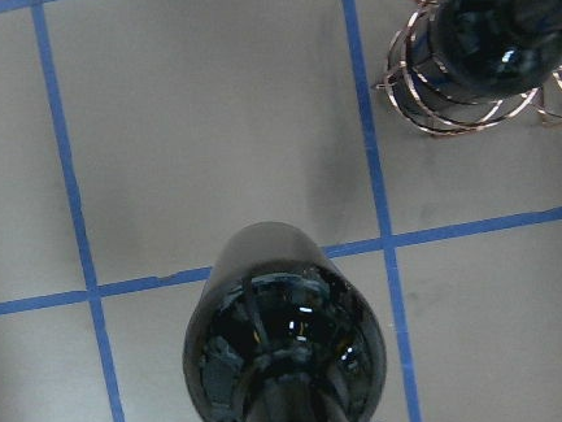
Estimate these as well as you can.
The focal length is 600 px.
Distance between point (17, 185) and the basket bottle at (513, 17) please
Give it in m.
Roughly 0.382 m

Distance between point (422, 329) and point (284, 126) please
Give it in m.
Roughly 0.199 m

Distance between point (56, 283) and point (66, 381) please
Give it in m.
Roughly 0.083 m

